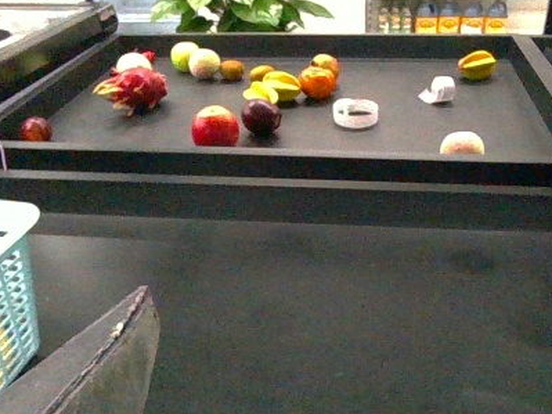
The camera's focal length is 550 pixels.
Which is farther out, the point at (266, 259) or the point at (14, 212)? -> point at (266, 259)
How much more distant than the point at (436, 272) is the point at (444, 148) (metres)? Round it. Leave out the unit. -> 0.23
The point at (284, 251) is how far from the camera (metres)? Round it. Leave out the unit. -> 0.83
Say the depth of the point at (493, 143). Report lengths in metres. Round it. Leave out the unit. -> 1.05
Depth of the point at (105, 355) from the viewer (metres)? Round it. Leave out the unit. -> 0.08
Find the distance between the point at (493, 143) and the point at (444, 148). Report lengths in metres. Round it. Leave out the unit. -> 0.14
